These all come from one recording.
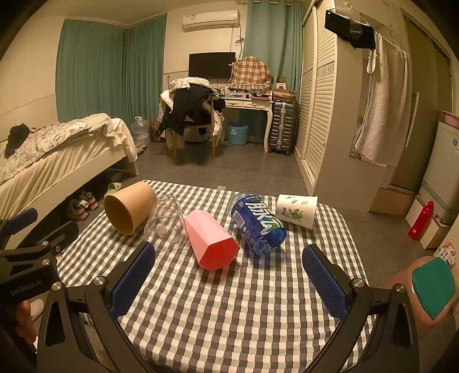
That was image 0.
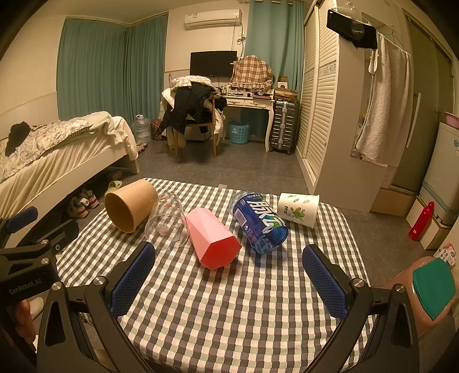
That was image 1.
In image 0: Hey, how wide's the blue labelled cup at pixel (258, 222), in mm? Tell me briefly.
Around 62 mm across.
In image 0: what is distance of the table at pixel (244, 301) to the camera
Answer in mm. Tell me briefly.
It's 214 mm away.
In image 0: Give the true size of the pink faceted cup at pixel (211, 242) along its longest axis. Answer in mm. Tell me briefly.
Looks like 107 mm.
